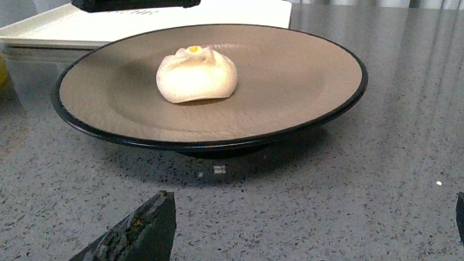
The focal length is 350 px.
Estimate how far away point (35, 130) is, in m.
0.271
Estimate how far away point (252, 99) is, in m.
0.280
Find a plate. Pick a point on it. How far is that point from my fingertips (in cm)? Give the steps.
Where the fingertips would meet: pixel (306, 202), depth ≈ 10.0 cm
Plate: pixel (299, 79), depth ≈ 29.3 cm
Ahead = object depth - fingertip depth = 29.3 - 10.0 = 19.3 cm
Right of the fingertips ≈ 0.9 cm
Down from the fingertips ≈ -6.0 cm
Total distance = √(ahead² + right² + down²) = √(19.3² + 0.9² + (-6.0)²) = 20.2 cm
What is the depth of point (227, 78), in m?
0.254
